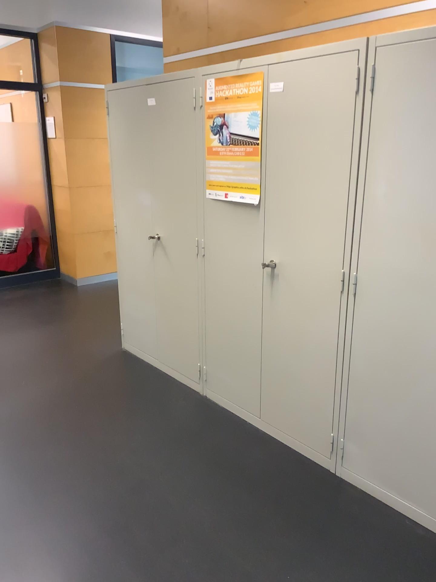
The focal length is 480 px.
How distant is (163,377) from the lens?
10.7 ft

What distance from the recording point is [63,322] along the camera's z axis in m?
4.29

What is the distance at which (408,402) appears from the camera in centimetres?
196

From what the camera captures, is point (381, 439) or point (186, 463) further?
point (186, 463)

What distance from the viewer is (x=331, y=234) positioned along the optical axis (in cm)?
209

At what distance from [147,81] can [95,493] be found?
89.1 inches

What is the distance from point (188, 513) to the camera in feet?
6.76

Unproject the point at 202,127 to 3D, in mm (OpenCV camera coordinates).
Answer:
(-80, -844, 2600)

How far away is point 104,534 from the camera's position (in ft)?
6.42

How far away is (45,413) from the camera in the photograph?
2.84 m

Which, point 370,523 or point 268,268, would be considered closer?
point 370,523

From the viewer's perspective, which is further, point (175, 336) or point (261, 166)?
point (175, 336)

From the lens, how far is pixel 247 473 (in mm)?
2322

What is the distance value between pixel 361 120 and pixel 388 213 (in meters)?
0.38

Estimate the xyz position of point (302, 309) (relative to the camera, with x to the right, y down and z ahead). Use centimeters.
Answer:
(40, 12, 230)

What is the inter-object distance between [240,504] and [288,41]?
240cm

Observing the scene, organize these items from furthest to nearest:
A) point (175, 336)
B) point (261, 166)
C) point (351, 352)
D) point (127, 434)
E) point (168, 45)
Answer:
1. point (168, 45)
2. point (175, 336)
3. point (127, 434)
4. point (261, 166)
5. point (351, 352)

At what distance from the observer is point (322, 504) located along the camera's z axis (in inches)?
83.0

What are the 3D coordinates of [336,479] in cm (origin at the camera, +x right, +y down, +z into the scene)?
(56, 91, 226)

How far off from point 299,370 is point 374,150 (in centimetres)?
109

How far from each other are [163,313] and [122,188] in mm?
911

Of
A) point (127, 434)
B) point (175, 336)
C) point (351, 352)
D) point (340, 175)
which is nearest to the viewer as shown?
point (340, 175)

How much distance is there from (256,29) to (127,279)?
6.07 ft
